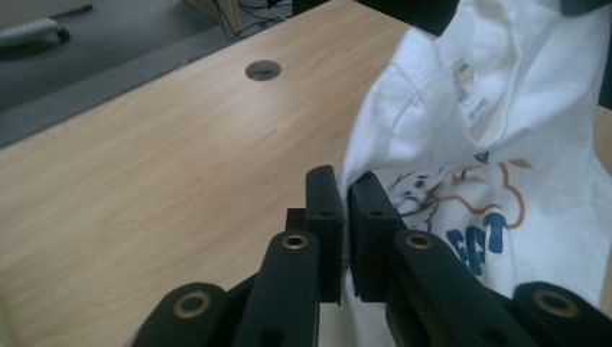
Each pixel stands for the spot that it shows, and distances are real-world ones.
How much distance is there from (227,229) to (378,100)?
0.215 metres

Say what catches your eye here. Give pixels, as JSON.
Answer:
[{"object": "white T-shirt", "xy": [498, 109]}]

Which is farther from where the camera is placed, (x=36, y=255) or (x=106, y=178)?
(x=106, y=178)

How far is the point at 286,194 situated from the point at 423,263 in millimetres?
246

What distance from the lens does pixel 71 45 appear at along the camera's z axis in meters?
1.568

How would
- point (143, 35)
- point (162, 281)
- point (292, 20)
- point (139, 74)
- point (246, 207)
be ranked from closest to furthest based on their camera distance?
point (162, 281), point (246, 207), point (292, 20), point (139, 74), point (143, 35)

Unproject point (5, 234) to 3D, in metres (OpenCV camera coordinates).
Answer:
(-0.272, 0.055, 0.281)

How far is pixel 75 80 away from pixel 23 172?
1.372 m

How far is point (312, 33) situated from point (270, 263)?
486 mm

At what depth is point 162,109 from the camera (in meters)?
0.383

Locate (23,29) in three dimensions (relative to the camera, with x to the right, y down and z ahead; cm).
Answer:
(-134.9, -68.6, 148.7)

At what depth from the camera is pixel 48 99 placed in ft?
4.345

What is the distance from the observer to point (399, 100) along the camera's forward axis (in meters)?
0.107

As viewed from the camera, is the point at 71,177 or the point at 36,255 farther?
the point at 71,177

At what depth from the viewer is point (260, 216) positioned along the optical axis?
0.953ft

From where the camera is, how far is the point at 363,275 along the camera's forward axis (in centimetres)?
7.8

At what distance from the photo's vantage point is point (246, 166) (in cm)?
32.7

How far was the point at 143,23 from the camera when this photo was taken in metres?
1.693
